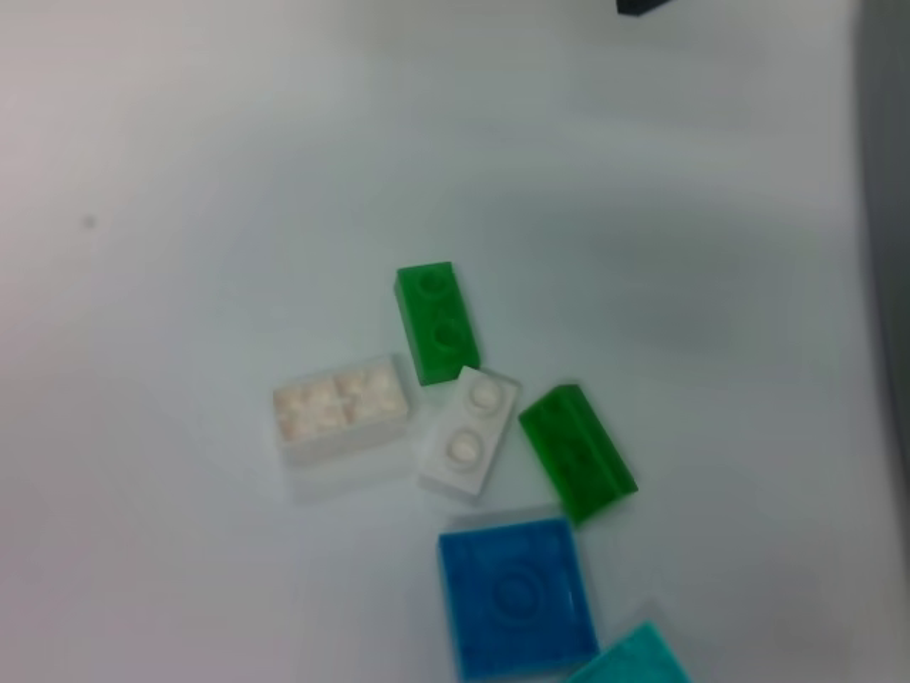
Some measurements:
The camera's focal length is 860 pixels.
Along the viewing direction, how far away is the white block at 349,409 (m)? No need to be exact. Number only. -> 0.22
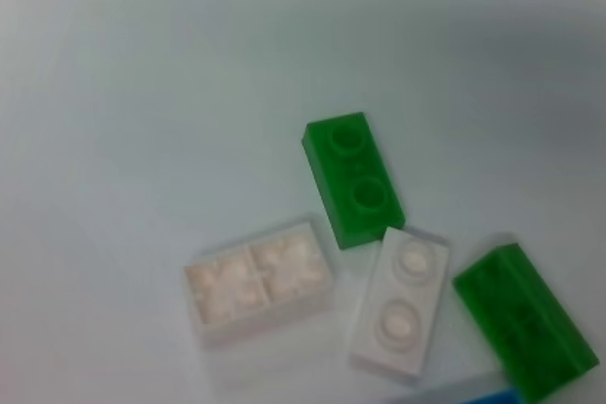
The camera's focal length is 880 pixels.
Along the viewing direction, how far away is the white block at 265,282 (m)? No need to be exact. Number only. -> 0.21
